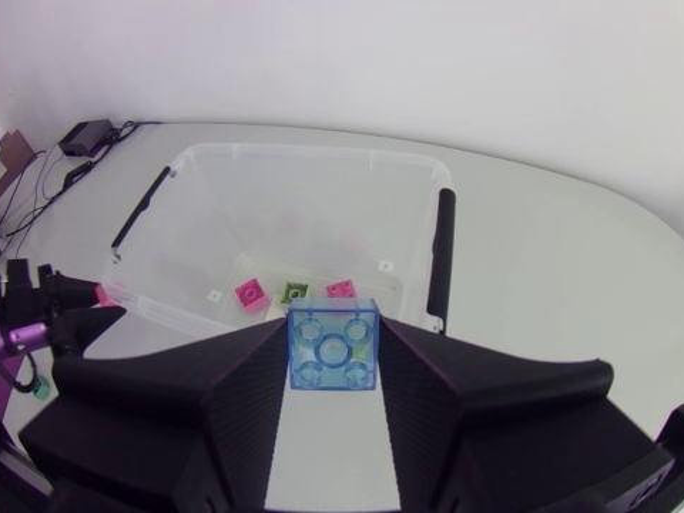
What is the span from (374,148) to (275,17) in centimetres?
29.3

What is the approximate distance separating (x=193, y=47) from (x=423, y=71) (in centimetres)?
46.0

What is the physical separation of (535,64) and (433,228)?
1.197ft

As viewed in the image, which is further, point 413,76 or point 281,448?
point 413,76

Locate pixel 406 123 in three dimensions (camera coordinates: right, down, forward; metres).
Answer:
(0.116, -0.236, 0.535)

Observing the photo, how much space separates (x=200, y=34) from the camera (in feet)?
1.58

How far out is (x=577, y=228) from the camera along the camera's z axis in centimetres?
41.3

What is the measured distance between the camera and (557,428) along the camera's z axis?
0.04 metres

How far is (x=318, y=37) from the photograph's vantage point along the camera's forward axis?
17.44 inches

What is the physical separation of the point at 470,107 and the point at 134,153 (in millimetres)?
762

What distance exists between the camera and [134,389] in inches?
1.48

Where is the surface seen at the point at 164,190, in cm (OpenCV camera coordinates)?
(-18.3, -6.7, 29.4)

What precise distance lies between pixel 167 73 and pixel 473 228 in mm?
718

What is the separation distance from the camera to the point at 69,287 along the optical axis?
26.2 centimetres

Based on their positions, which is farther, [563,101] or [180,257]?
[563,101]

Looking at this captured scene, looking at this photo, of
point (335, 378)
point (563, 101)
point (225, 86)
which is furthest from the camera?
point (225, 86)

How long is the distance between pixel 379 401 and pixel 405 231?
0.18 m

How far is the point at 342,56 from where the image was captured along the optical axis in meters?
0.46

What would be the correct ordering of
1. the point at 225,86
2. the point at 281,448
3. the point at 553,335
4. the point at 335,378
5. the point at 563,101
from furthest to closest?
the point at 225,86
the point at 563,101
the point at 553,335
the point at 281,448
the point at 335,378

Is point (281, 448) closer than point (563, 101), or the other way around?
point (281, 448)

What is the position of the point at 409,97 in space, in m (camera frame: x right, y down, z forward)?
(0.115, -0.266, 0.491)

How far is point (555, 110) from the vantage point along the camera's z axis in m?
0.40

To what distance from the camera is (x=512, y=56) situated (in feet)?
1.19
